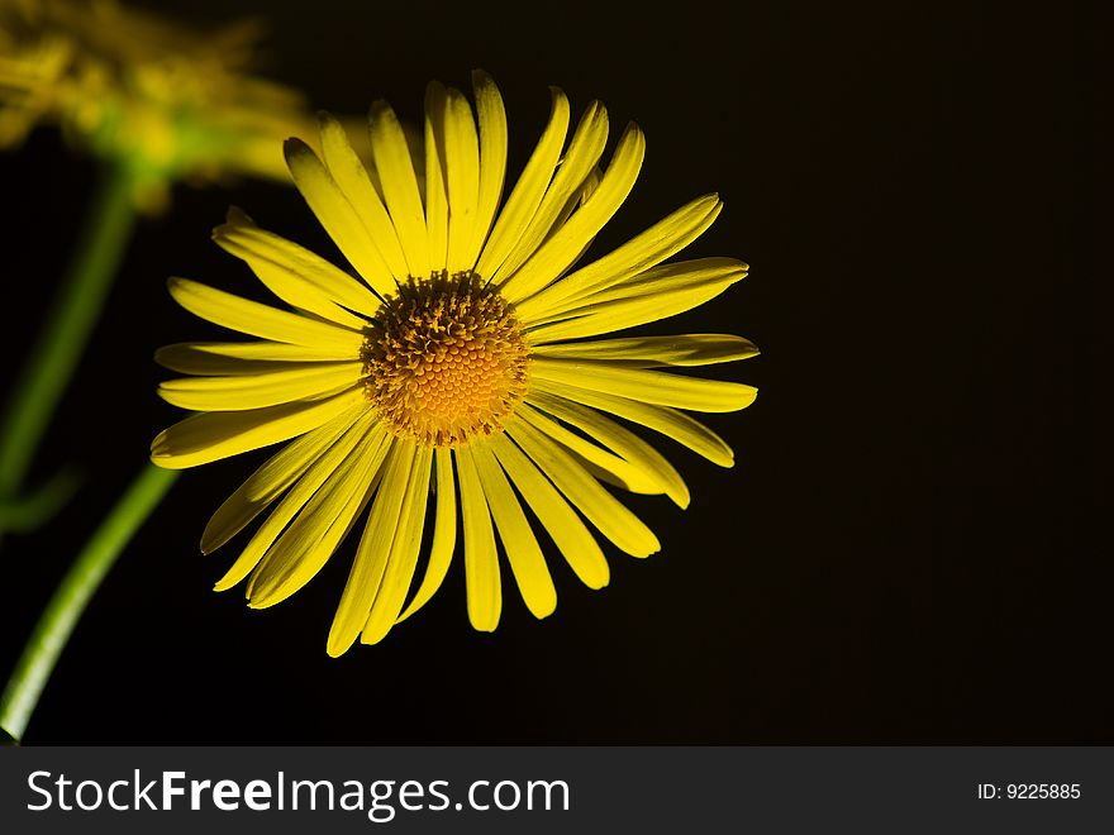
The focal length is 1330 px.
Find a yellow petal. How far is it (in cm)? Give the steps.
Position in the image: (655, 349)
Opposite edges: (531, 352), (756, 349)
Size in the image = √((756 − 531)² + (352 − 349)²) = 225 px
Actual size ≈ 2.0 cm
Depth = focal length × actual size ÷ size in the image = 1330 × 2.0 ÷ 225 = 11.8 cm
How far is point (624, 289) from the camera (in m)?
0.117
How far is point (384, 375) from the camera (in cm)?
12.2
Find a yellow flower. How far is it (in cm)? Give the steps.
Position in the image: (451, 366)
Opposite edges: (203, 538), (714, 199)
Size in the image = √((714 − 203)² + (538 − 199)²) = 613 px
Actual size ≈ 5.4 cm
Depth = focal length × actual size ÷ size in the image = 1330 × 5.4 ÷ 613 = 11.7 cm
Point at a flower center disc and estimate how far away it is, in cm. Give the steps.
Position in the image: (444, 359)
Opposite edges: (441, 445), (448, 275)
Size in the image = √((448 − 441)² + (445 − 275)²) = 170 px
Actual size ≈ 1.6 cm
Depth = focal length × actual size ÷ size in the image = 1330 × 1.6 ÷ 170 = 12.5 cm
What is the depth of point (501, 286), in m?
0.122
